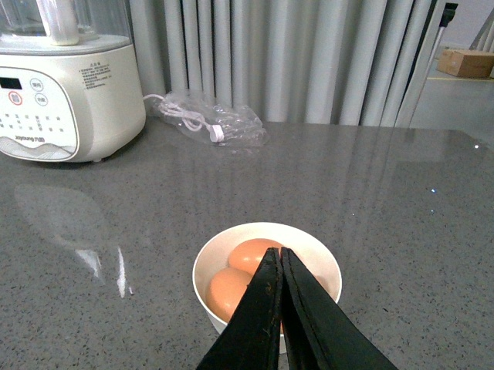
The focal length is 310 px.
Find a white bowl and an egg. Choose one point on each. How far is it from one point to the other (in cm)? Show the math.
White bowl: at (309, 250), depth ≈ 28.0 cm
Egg: at (228, 284), depth ≈ 23.6 cm
Offset in the image plane ≈ 7.3 cm
Depth offset = 28.0 − 23.6 = 4.4 cm
Distance = √(offset in the image plane² + depth offset²) = √(7.3² + 4.4²) = 8.5 cm
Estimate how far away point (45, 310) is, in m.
0.266
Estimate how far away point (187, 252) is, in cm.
33.1
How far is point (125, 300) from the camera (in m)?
0.277
